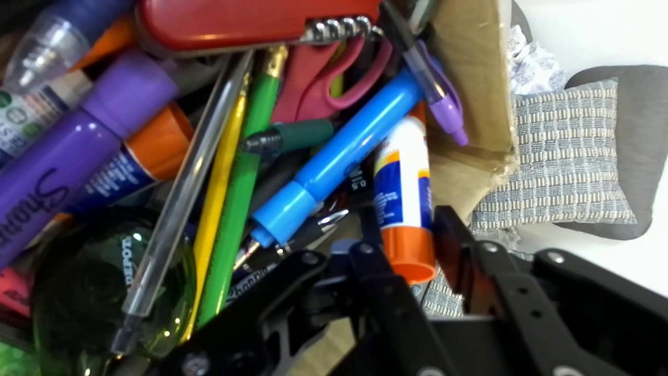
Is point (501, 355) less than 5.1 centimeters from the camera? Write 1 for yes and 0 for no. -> 0
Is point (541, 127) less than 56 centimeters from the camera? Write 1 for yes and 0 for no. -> 0
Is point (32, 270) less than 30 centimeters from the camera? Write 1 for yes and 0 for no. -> 1
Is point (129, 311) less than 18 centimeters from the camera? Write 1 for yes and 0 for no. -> 1
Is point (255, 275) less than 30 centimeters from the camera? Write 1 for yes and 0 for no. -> 1
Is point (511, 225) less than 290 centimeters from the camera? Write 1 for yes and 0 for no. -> 1
